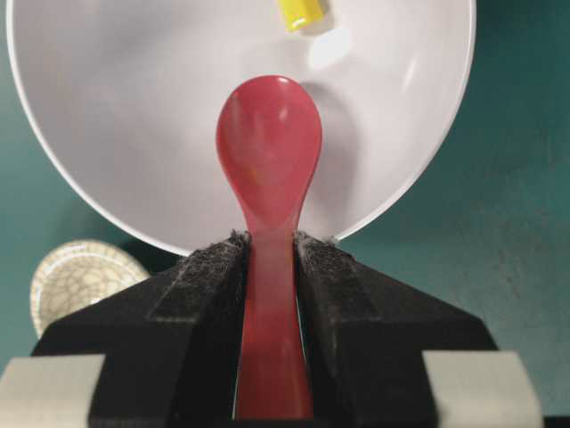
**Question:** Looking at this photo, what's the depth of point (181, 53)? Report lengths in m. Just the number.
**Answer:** 0.242

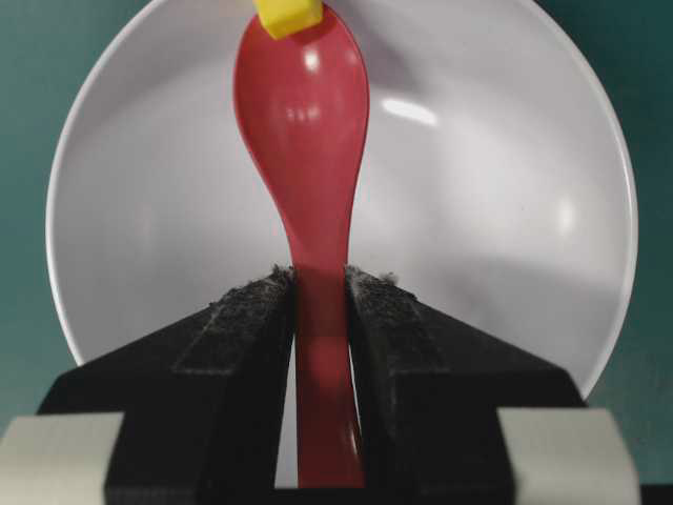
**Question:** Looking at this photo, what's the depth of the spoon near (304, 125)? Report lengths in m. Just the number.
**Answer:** 0.173

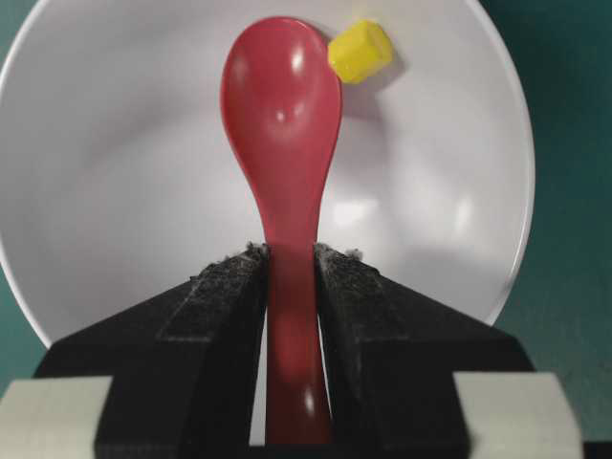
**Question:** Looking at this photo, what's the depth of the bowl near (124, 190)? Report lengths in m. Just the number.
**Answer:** 0.224

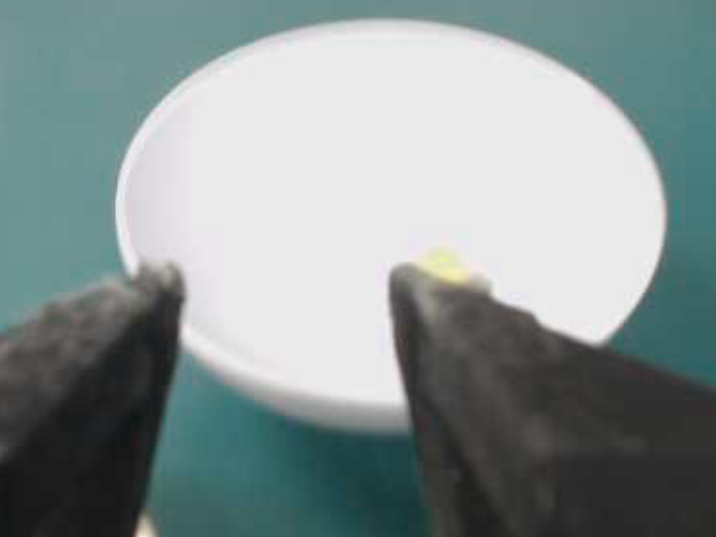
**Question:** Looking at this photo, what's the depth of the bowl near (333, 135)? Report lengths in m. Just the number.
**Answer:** 0.421

